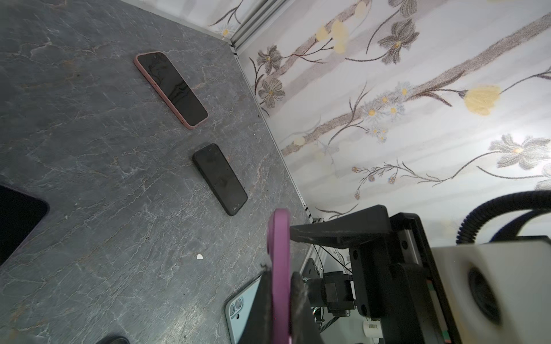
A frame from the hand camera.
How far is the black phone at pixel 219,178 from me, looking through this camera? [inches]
16.5
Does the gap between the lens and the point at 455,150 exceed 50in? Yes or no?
No
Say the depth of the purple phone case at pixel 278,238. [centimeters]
8.5
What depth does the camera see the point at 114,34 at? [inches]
13.4
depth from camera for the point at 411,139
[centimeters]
60.5
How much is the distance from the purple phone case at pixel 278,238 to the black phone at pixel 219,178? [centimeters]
36.1
